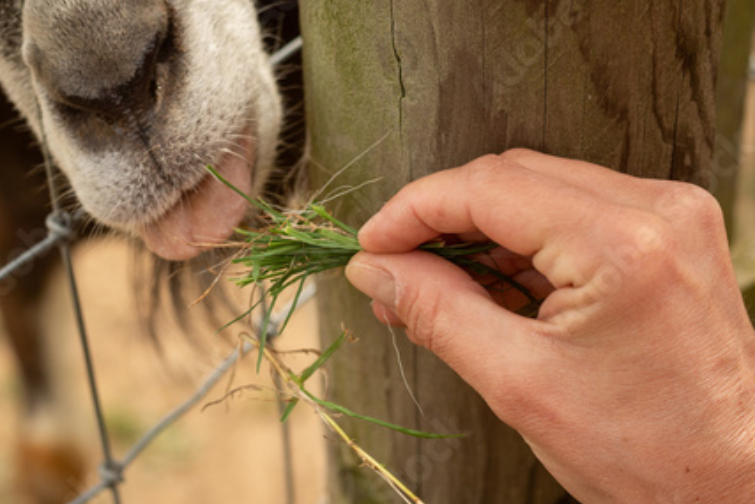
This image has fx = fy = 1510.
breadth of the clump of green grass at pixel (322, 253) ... 36 millimetres
